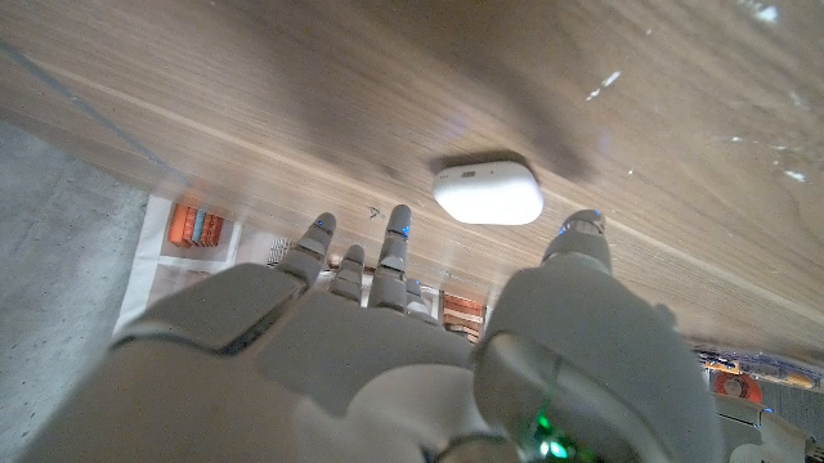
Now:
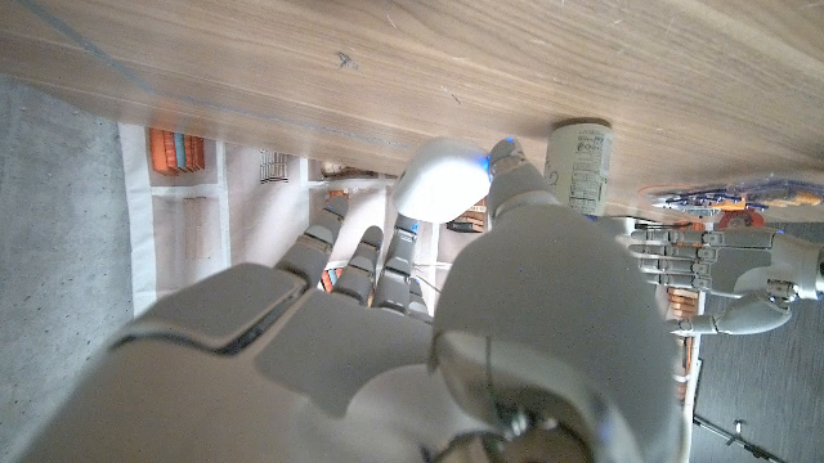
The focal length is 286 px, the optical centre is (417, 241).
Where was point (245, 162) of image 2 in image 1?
[257, 245]
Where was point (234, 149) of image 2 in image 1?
[250, 232]
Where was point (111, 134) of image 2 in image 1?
[140, 203]
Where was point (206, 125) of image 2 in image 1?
[228, 211]
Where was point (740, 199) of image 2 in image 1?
[734, 366]
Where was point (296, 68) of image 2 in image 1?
[328, 205]
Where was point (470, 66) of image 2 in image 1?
[482, 237]
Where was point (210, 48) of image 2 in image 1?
[257, 180]
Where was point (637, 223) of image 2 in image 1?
hidden
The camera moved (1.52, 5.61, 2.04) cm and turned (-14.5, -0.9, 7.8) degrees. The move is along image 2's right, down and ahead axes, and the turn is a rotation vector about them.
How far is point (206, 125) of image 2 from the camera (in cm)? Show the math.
In image 1: (228, 211)
Lens distortion: small, but non-square pixels can throw off triangulation
Depth by eye ~ 53.0 cm
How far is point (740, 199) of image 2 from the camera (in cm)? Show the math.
In image 1: (734, 366)
Lens distortion: small, but non-square pixels can throw off triangulation
Depth by eye ~ 45.6 cm
